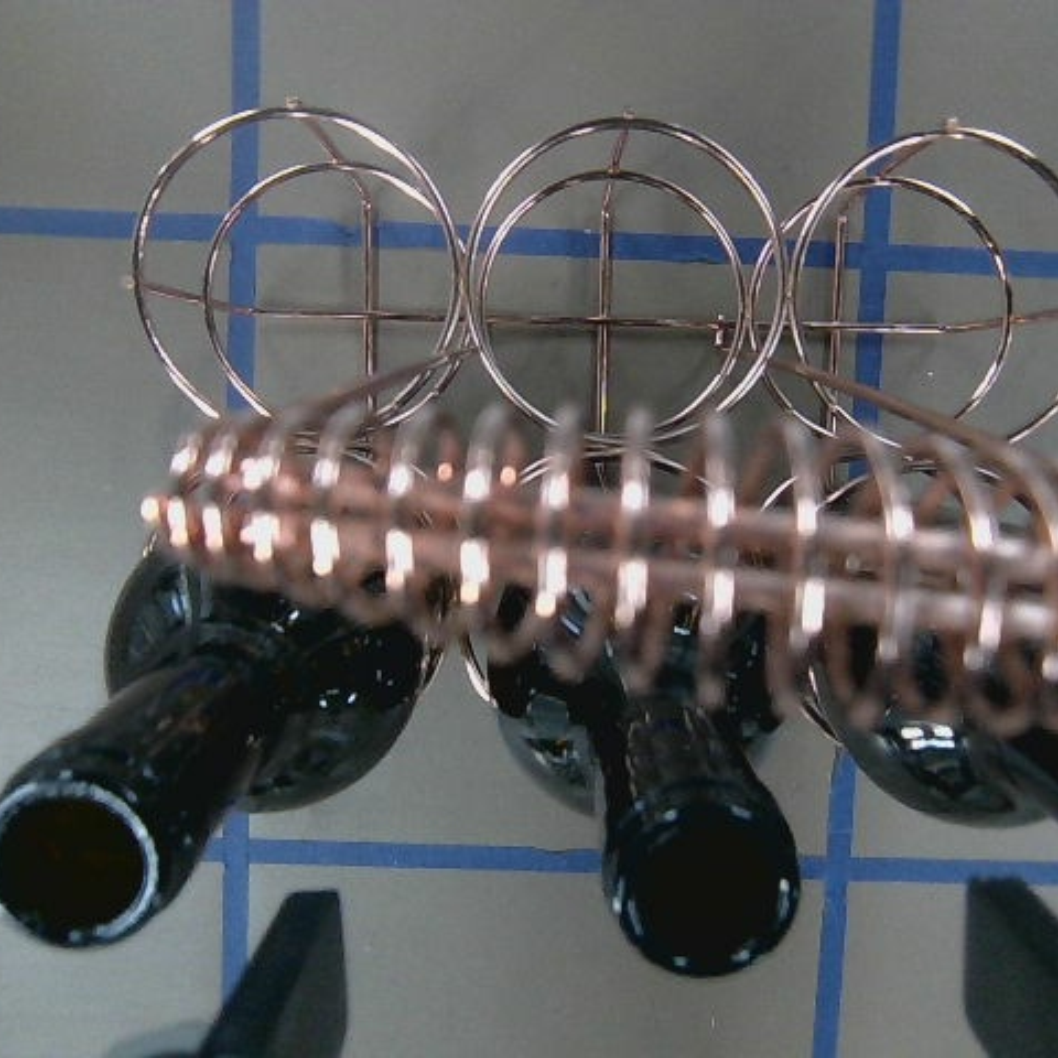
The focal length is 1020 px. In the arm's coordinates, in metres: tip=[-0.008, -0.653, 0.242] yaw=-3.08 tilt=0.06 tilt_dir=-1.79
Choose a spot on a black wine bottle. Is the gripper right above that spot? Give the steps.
Black wine bottle: at (254, 704)
Going straight down, the gripper lands at: (648, 905)
Error right in the image: about -0.066 m
Error up in the image: about 0.029 m
Image right, in the arm's axes = (cos(yaw), sin(yaw)) = (cos(-3.08), sin(-3.08)) = (-0.998, -0.062)
Image up, in the arm's axes = (-sin(yaw), cos(yaw)) = (0.062, -0.998)
Move = error right * image right + error up * image up = -0.066 * (-0.998, -0.062) + 0.029 * (0.062, -0.998) = (0.068, -0.025) m
New position = tip + move = (-0.008, -0.653) + (0.068, -0.025) = (0.060, -0.678) m
Distance to move = sqrt(0.068^2 + (-0.025)^2) = 0.072 m
Lined up (within 0.02 m)? 0.072 >= 0.02, so no
